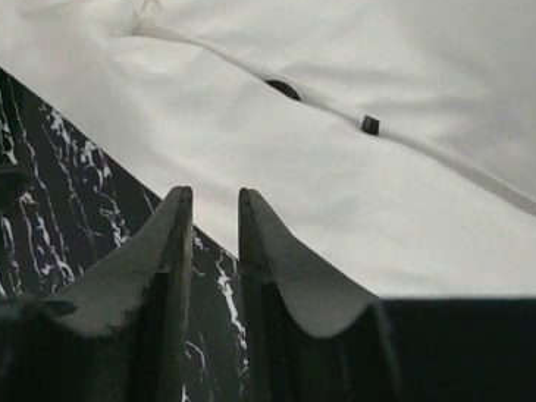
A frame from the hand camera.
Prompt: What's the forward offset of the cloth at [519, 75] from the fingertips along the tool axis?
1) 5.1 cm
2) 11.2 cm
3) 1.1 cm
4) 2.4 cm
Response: 2)

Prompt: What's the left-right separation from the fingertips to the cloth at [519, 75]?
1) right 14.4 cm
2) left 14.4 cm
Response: 1)

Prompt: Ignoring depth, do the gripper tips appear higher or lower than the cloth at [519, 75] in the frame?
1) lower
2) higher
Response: 1)

